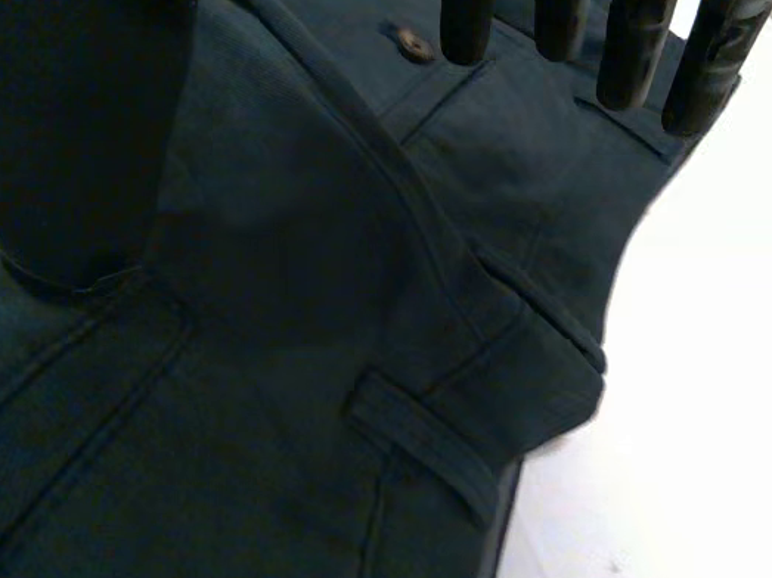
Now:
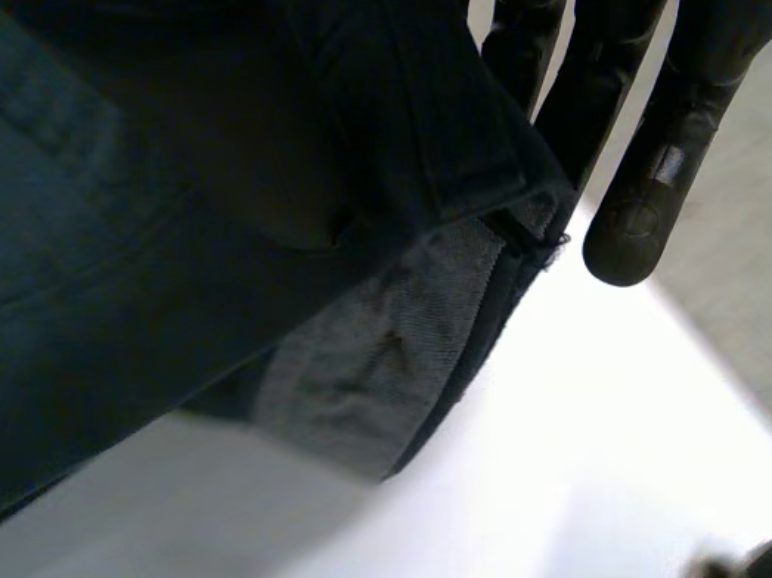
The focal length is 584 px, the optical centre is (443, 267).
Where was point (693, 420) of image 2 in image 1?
out of view
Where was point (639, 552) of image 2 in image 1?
out of view
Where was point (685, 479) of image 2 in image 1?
out of view
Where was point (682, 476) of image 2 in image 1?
out of view
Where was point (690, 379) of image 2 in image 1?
out of view
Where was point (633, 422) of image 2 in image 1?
out of view
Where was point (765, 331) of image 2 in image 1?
out of view
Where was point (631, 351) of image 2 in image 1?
out of view
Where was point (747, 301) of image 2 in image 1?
out of view
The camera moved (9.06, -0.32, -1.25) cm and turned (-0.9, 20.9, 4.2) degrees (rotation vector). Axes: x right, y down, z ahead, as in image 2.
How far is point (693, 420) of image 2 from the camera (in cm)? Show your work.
Same point in image 1: out of view, so can't triangulate
Estimated depth: about 46.8 cm
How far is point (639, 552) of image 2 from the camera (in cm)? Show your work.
Same point in image 1: out of view, so can't triangulate
Estimated depth: about 32.9 cm
